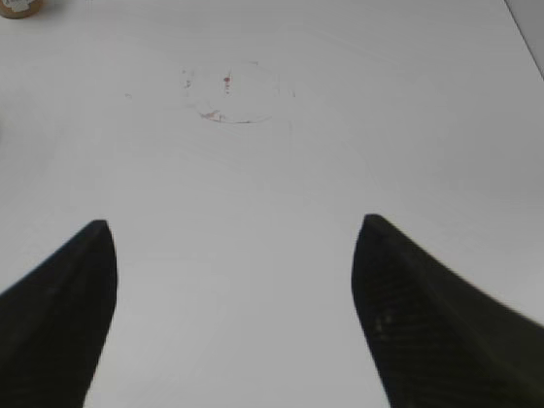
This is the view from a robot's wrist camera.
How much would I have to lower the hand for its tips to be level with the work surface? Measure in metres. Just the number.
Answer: 0.205
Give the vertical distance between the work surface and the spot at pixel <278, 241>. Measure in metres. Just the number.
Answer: 0.000
